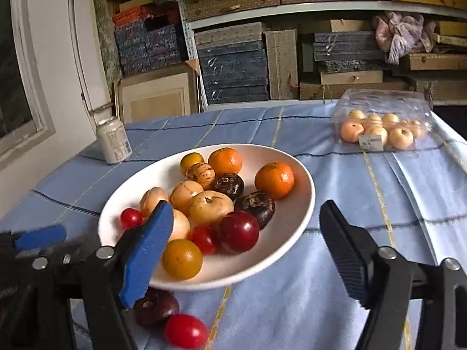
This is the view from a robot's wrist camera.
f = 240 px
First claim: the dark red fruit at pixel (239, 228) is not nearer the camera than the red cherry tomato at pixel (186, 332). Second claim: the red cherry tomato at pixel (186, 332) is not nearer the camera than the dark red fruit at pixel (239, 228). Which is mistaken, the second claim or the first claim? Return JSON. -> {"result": "the second claim"}
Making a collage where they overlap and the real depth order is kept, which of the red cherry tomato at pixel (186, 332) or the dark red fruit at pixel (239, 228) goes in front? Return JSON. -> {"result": "the red cherry tomato"}
